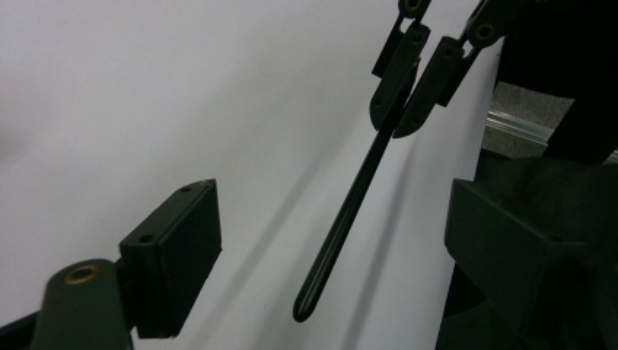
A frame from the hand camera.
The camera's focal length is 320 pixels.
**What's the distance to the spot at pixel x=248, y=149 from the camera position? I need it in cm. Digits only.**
20.2

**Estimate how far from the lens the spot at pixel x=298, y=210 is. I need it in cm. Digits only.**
17.9

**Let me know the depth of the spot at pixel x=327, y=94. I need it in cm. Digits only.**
23.8

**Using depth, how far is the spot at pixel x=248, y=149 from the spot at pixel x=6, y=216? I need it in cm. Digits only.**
13.2

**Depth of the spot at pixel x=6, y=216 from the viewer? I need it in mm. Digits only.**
166

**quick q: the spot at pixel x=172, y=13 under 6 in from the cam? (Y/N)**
N

